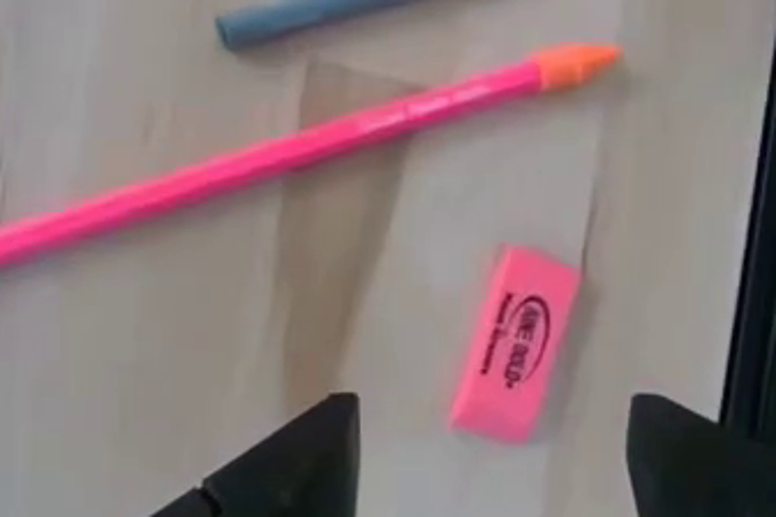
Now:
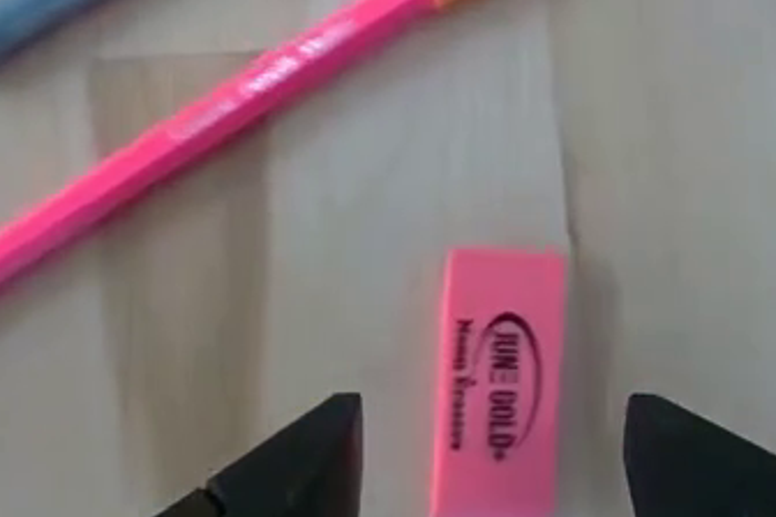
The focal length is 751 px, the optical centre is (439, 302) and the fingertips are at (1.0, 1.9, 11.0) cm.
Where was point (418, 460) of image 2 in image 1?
[457, 373]
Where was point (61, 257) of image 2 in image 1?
[258, 186]
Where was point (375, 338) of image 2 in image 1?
[448, 287]
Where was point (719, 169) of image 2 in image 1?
[683, 240]
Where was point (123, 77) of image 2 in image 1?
[328, 77]
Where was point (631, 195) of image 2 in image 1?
[627, 243]
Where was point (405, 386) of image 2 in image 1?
[460, 324]
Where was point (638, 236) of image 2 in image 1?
[624, 270]
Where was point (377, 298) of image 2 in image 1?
[455, 264]
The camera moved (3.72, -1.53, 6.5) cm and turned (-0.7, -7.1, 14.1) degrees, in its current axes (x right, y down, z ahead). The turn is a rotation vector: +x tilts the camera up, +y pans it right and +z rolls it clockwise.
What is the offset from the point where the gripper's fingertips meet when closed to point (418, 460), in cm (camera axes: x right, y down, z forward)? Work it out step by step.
Match in image 1: (457, 373)
Lens distortion: small
With the camera's turn undone = (457, 373) rotated by (0.7, 7.1, -14.1) degrees = (566, 347)
Shift in x = 566 - 418 = 148 px
Pixels from centre = 566 - 439 = 127 px
Depth = (focal length * move right - pixels from centre * move ahead) / shift = (751 * 3.72 - 127 * 6.5) / 148 = (2793.72 - 825.5) / 148 = 1968.22 / 148 = 13.3 cm
Right of the camera = (x - centre x) * depth / focal length = (418 - 439) * 13.3 / 751 = -0.4 cm
Down from the camera = (y - centre y) * depth / focal length = (460 - 302) * 13.3 / 751 = 2.8 cm
From the fingertips = (right, down, depth) - fingertips = (-0.4, 2.8, 13.3) - (1.0, 1.9, 11.0) = (-1.4, 0.9, 2.3) cm
Between the fingers? no
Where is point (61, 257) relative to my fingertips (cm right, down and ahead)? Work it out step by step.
Match in image 1: (258, 186)
Lens distortion: small
With the camera's turn undone = (258, 186) rotated by (0.7, 7.1, -14.1) degrees = (330, 215)
Shift in x = 330 - 61 = 269 px
Pixels from centre = 330 - 439 = -109 px
Depth = (focal length * move right - pixels from centre * move ahead) / shift = (751 * 3.72 - (-109) * 6.5) / 269 = (2793.72 - (-708.5)) / 269 = 3502.22 / 269 = 13.0 cm
Right of the camera = (x - centre x) * depth / focal length = (61 - 439) * 13.0 / 751 = -6.5 cm
Down from the camera = (y - centre y) * depth / focal length = (257 - 302) * 13.0 / 751 = -0.8 cm
From the fingertips = (right, down, depth) - fingertips = (-6.5, -0.8, 13.0) - (1.0, 1.9, 11.0) = (-7.5, -2.7, 2.0) cm
Between the fingers? no
